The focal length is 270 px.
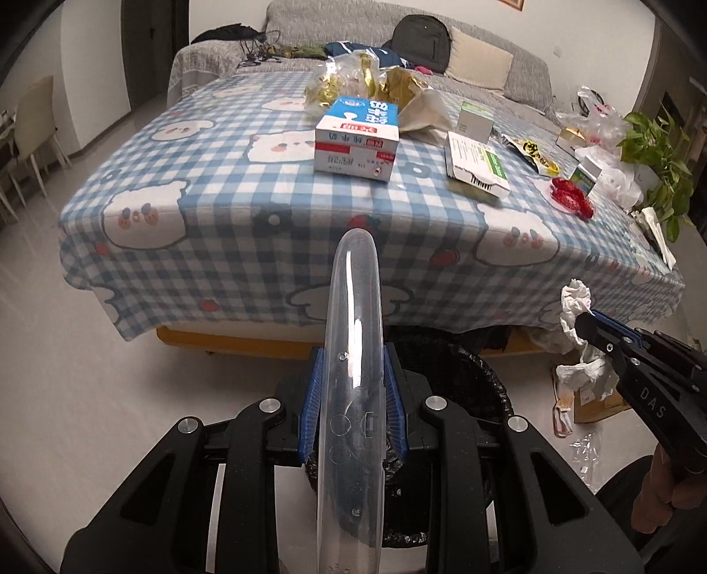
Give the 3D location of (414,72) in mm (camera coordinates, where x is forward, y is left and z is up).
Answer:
(992, -310, 1070)

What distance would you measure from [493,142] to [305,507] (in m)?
0.75

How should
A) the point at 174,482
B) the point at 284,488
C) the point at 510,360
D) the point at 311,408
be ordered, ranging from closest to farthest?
the point at 174,482, the point at 311,408, the point at 284,488, the point at 510,360

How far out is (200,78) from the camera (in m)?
0.75

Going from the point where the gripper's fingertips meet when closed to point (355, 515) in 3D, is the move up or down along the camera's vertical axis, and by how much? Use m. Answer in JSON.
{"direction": "down", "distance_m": 0.037}

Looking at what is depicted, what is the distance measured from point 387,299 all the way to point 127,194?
28.6 cm

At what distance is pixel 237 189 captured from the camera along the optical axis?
0.19 meters

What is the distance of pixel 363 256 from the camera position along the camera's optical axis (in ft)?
0.48

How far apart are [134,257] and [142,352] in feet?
1.62

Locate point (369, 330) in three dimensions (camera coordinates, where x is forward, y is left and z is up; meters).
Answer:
(0.119, -0.008, -0.018)

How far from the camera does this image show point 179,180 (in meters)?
0.19

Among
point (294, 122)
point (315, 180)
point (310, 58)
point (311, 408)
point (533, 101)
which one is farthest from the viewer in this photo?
point (533, 101)

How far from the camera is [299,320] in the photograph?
31.2 cm

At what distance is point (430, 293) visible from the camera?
273 millimetres

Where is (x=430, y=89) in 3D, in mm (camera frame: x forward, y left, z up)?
(230, -87, 220)

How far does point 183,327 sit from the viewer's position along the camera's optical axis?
1.329 ft

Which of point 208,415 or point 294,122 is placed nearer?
point 294,122

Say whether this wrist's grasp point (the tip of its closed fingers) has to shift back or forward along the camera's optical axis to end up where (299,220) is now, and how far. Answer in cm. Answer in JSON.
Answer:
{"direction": "forward", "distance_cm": 6.1}

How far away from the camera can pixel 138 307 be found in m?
0.27

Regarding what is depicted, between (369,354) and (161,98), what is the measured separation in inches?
149.65

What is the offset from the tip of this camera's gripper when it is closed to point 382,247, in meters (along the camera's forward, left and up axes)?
(0.085, -0.025, 0.069)

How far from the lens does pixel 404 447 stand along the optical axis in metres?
0.06

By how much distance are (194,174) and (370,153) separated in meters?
0.16

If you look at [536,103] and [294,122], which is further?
[536,103]

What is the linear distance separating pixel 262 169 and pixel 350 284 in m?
0.14

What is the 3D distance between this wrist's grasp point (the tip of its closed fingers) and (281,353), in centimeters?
33.3

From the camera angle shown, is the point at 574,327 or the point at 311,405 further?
the point at 574,327
